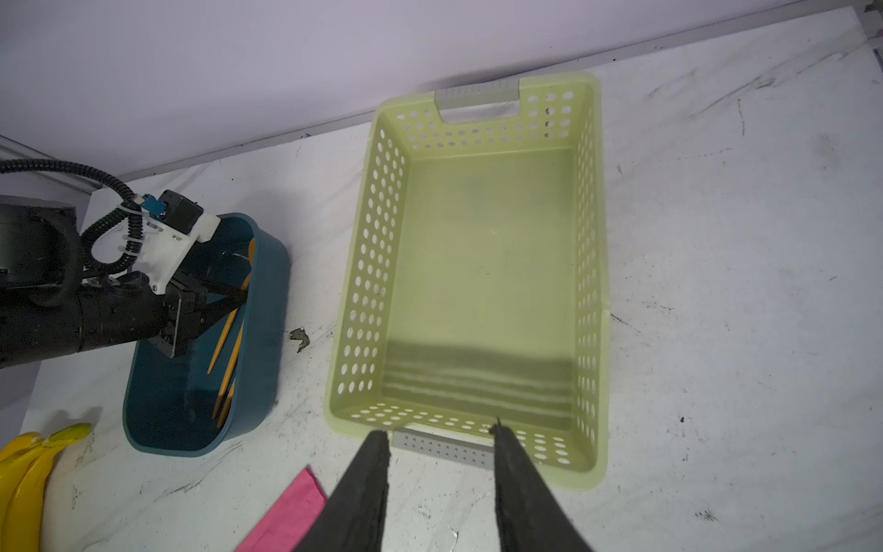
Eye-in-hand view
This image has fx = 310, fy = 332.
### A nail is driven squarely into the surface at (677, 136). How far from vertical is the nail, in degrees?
approx. 0 degrees

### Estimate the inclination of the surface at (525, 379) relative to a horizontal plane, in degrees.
approx. 1 degree

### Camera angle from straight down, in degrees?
approx. 21 degrees

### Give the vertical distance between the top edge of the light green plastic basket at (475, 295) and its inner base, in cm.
approx. 8 centimeters

